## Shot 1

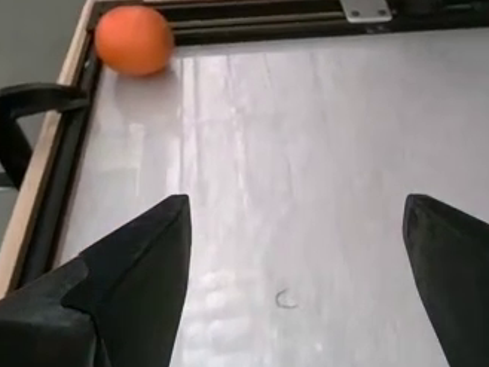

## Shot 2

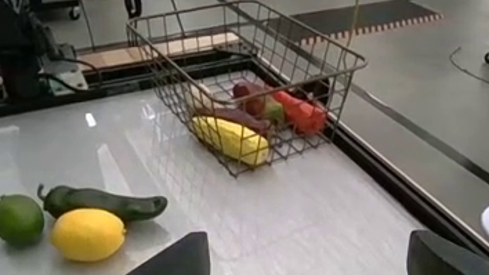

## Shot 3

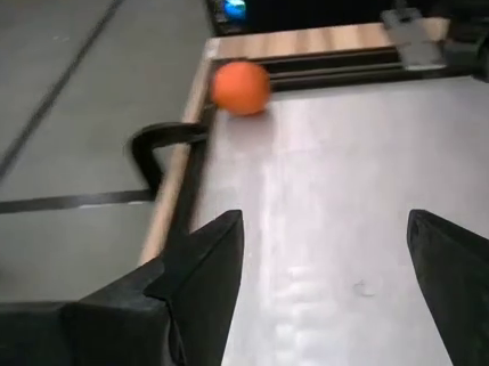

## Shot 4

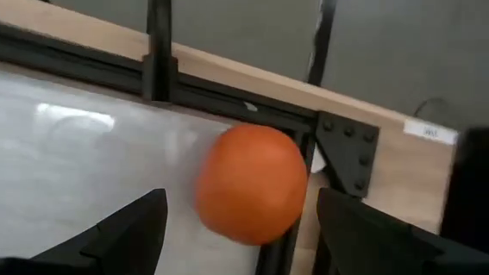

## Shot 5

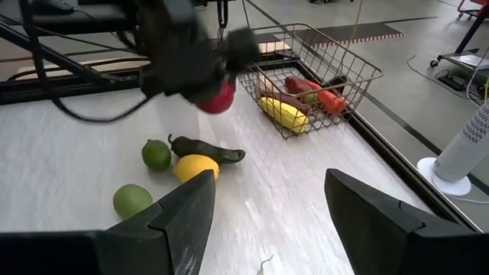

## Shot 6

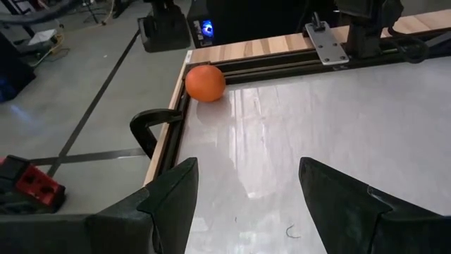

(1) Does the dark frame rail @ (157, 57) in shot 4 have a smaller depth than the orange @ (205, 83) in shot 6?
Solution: yes
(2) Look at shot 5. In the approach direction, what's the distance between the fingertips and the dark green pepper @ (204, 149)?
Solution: 11.4 inches
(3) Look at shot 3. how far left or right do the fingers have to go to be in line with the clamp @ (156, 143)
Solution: 7.0 inches left
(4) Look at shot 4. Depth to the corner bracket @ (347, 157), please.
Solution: 9.0 inches
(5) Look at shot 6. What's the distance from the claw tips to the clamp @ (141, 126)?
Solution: 13.9 inches
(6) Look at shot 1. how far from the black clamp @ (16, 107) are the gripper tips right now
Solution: 16.0 inches
